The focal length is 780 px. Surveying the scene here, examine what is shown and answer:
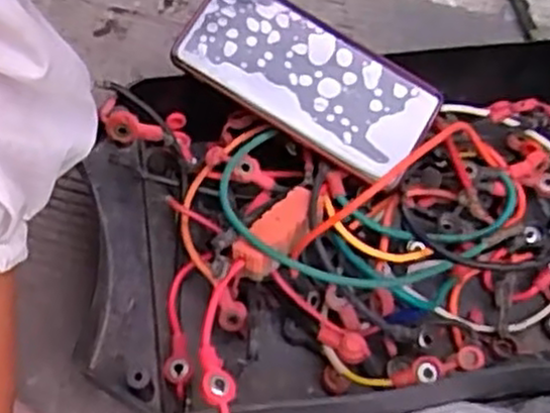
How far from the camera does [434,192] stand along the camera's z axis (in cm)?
53.2

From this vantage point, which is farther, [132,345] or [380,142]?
[380,142]

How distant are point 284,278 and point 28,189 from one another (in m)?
0.220

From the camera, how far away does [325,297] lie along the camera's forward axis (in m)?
0.487

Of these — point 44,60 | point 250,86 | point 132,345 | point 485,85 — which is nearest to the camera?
point 44,60

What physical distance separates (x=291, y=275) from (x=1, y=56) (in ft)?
0.859

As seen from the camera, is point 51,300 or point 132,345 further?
point 51,300

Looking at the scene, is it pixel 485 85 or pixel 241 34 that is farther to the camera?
pixel 485 85

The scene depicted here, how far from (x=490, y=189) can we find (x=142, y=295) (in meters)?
0.240

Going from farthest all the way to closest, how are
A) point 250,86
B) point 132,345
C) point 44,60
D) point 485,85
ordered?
point 485,85
point 250,86
point 132,345
point 44,60

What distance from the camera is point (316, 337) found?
0.477 m

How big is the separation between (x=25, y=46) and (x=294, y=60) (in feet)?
0.874

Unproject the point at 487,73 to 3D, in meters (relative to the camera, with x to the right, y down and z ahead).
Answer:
(0.150, -0.094, 0.549)

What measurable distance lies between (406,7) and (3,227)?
0.460 m

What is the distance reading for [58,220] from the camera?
0.526m

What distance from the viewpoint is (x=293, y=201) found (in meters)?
0.473

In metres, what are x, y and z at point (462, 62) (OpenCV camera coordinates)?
(0.131, -0.101, 0.543)

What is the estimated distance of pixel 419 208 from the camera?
1.762 feet

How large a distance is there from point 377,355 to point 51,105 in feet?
0.940

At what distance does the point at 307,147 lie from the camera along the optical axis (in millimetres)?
495

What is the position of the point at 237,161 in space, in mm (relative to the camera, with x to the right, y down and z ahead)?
(-24, -29, 488)

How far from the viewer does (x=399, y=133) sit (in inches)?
19.32

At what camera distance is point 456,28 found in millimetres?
635
